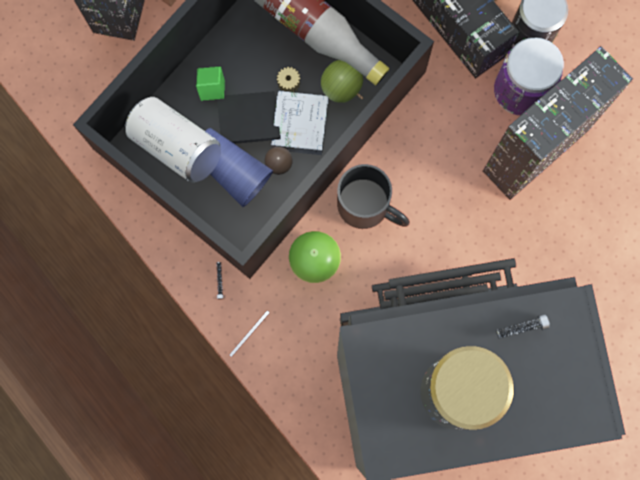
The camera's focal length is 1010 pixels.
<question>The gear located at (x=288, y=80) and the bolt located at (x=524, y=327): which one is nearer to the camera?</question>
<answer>the bolt</answer>
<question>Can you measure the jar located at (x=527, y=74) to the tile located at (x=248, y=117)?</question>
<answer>0.39 m</answer>
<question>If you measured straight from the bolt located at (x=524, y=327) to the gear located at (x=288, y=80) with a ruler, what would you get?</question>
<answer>0.62 m</answer>
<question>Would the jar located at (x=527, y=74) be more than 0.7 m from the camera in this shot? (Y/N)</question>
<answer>Y</answer>
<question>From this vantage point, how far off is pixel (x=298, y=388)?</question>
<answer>1.40 m</answer>
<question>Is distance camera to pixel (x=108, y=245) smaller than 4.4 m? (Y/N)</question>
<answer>Y</answer>
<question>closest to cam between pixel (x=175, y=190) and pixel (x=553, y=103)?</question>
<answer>pixel (x=553, y=103)</answer>
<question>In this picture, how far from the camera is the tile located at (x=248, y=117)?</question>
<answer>1.44 m</answer>
